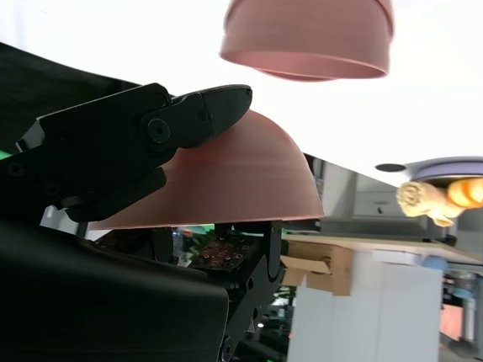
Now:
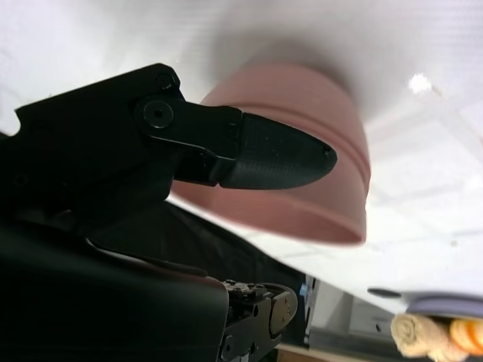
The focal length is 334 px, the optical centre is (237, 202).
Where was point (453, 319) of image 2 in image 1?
[450, 181]
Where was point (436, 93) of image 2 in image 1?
out of view
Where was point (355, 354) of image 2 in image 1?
[359, 235]
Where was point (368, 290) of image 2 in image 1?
[376, 167]
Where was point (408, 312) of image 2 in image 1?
[412, 181]
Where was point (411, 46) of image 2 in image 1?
out of view
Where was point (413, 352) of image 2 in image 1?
[416, 212]
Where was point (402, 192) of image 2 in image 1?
[413, 61]
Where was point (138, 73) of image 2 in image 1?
on the gripper
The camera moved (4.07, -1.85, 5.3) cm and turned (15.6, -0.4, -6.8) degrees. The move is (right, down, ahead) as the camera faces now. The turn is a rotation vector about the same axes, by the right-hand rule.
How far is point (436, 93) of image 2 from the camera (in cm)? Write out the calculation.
Match in image 1: out of view, so can't triangulate
Estimated depth ≈ 20.4 cm
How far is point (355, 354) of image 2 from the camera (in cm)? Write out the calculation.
Match in image 1: (359, 235)
Lens distortion: small
Without the rotation = (359, 235) rotated by (-15.6, 0.4, 6.8) degrees = (360, 348)
Parallax in y = 348 − 354 = -6 px, too small to triangulate
Estimated depth ≈ 164.3 cm
